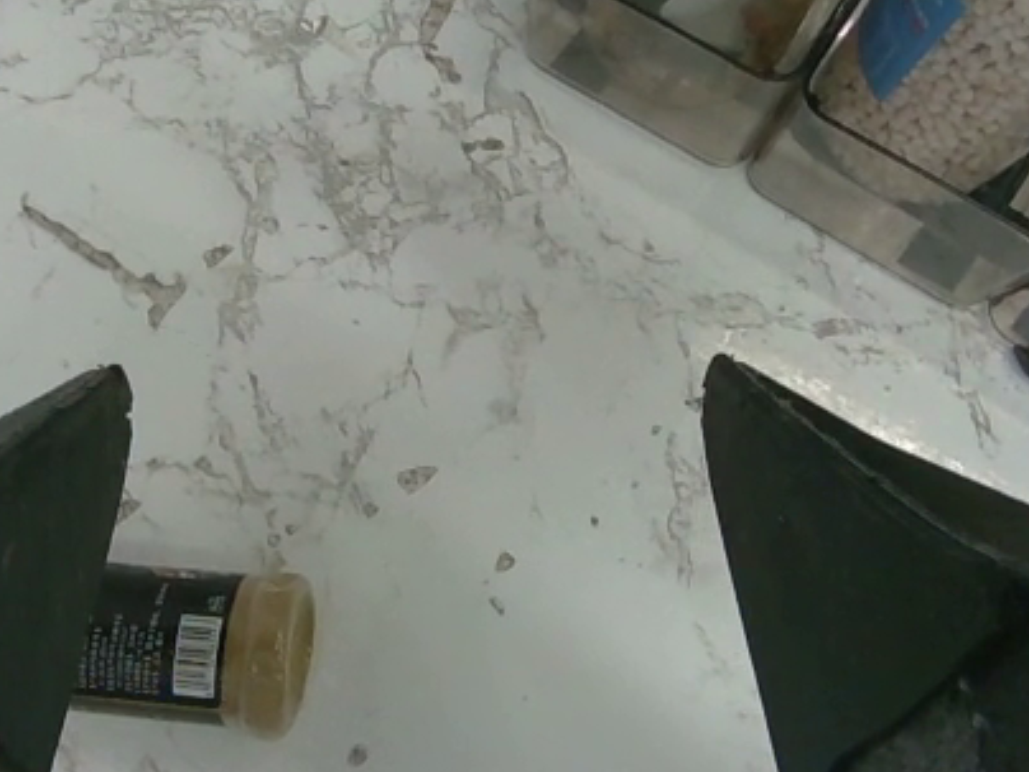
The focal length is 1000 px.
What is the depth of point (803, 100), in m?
0.24
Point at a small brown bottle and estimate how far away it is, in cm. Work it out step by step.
Location: (187, 645)
Edge pixels: (185, 719), (210, 573)
Size in the image = √((210 − 185)² + (719 − 573)²) = 148 px
True size ≈ 3.4 cm
Depth = focal length × true size / size in the image = 1000 × 3.4 / 148 = 23.0 cm
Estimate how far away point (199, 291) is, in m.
0.30
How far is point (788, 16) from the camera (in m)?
0.25
